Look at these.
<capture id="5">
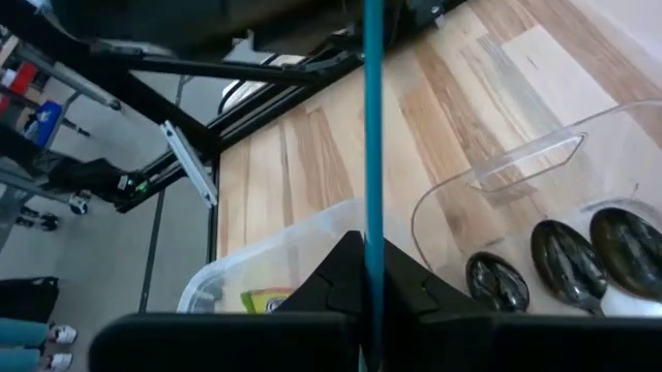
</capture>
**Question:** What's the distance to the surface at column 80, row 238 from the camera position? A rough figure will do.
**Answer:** I'd estimate 2.75 metres.

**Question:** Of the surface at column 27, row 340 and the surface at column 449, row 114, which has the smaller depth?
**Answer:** That's the surface at column 449, row 114.

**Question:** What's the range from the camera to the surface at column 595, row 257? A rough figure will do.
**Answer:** Its depth is about 0.24 metres.

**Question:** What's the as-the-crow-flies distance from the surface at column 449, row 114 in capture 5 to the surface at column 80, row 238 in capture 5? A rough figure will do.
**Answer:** Straight line: 3.28 metres.

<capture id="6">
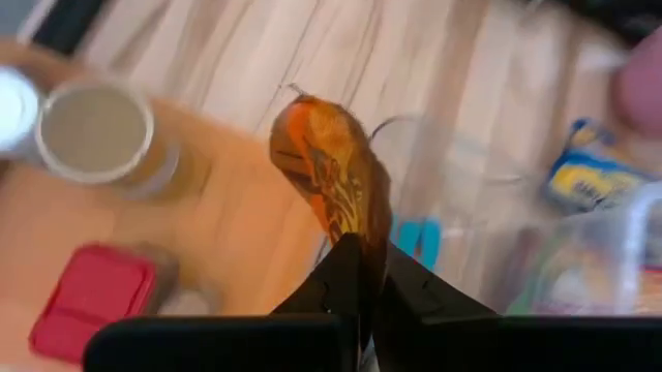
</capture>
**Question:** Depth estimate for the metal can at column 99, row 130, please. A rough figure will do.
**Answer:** Depth: 0.18 metres.

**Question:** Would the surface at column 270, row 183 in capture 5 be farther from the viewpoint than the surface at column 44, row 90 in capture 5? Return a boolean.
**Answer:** false

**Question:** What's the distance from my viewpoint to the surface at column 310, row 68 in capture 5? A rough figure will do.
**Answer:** Somewhere near 0.51 metres.

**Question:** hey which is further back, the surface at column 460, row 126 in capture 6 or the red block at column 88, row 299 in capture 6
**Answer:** The surface at column 460, row 126 in capture 6 sits farther back.

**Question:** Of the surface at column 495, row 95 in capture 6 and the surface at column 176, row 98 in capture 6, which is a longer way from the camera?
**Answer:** The surface at column 495, row 95 in capture 6 is more distant.

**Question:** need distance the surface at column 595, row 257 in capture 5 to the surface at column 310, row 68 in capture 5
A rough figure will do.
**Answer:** That's roughly 0.42 metres.

